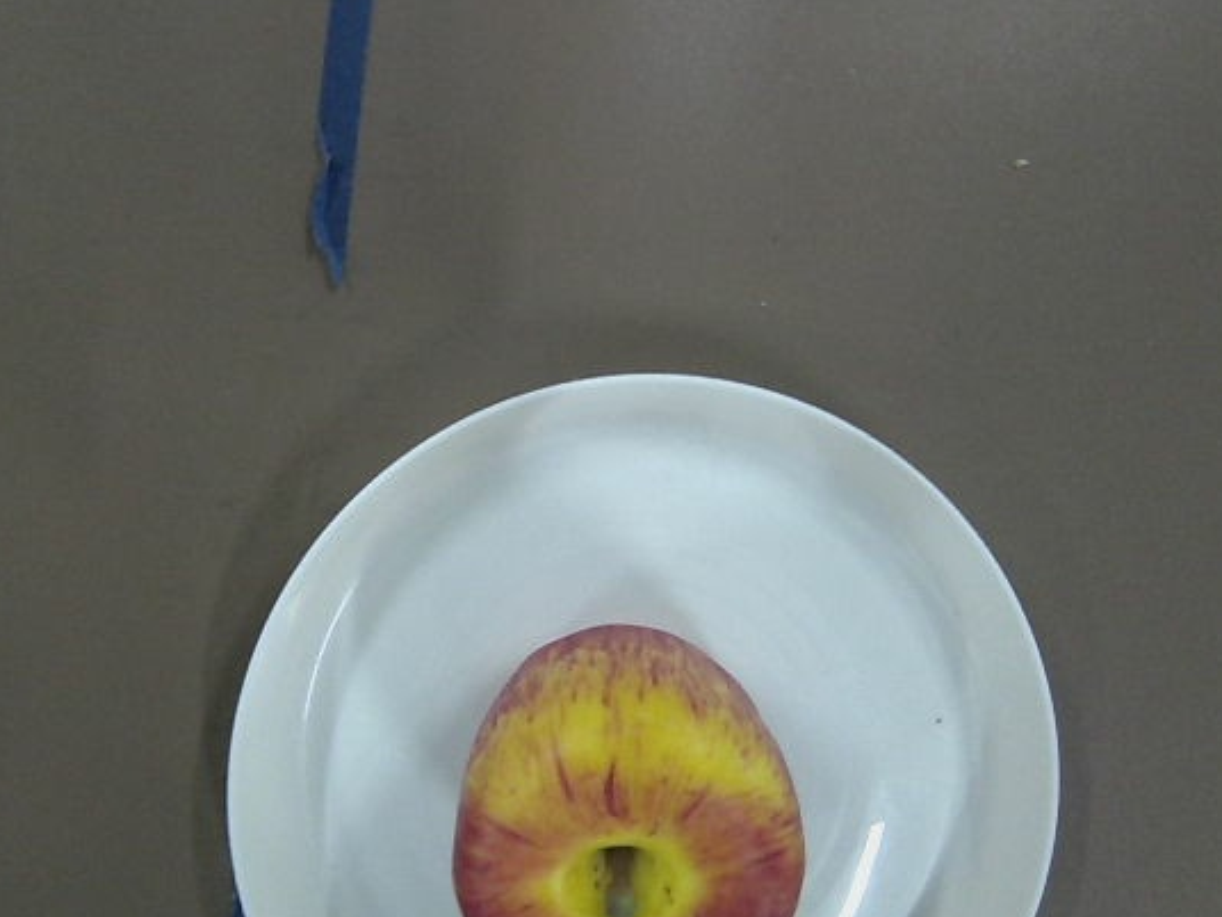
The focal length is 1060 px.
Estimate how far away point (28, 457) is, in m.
0.245
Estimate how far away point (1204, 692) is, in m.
0.246
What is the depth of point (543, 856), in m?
0.186
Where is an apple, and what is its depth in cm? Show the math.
Location: (628, 804)
Edges: (463, 793), (794, 793)
Span in pixels = 794 - 463 = 331 px
Physical span ≈ 6.0 cm
Depth = focal length · physical span / span in pixels = 1060 · 6.0 / 331 = 19.2 cm
